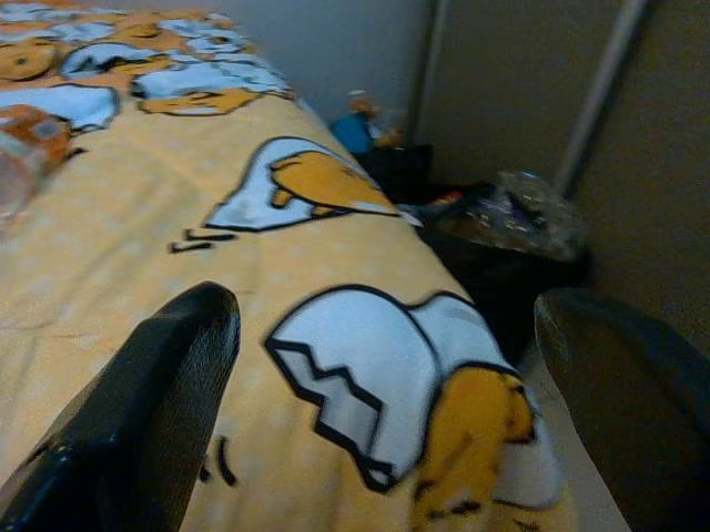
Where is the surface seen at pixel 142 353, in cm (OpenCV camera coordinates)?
(-3.2, 1.4, 6.9)

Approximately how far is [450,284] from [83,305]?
0.781 ft

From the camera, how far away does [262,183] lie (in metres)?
0.365

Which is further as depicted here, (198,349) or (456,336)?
(456,336)

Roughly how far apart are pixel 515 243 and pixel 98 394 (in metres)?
0.958

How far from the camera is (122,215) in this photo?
0.311m

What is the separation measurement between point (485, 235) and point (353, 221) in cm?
69.5

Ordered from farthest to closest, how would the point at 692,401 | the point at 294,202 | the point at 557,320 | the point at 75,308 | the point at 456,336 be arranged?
1. the point at 294,202
2. the point at 456,336
3. the point at 75,308
4. the point at 557,320
5. the point at 692,401

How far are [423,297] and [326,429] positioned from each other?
0.361ft

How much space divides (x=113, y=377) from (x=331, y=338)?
7.71 inches

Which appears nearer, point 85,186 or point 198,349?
point 198,349

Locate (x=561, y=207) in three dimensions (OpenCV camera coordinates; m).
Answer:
(0.438, -0.115, 0.940)

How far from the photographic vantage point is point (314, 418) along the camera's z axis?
23.6cm

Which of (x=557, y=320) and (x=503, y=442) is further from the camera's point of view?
(x=503, y=442)

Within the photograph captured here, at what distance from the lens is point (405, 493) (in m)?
0.254

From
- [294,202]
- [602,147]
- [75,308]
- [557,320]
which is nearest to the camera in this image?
[557,320]

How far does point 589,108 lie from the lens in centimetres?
91.5

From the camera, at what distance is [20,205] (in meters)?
0.306

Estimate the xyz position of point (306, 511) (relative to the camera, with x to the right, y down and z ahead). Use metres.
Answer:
(-0.024, 0.131, 0.237)

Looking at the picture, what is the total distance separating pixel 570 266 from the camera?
36.22 inches

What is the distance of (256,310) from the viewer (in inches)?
10.29

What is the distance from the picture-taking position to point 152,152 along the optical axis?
0.392m

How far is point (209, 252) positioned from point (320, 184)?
122 millimetres
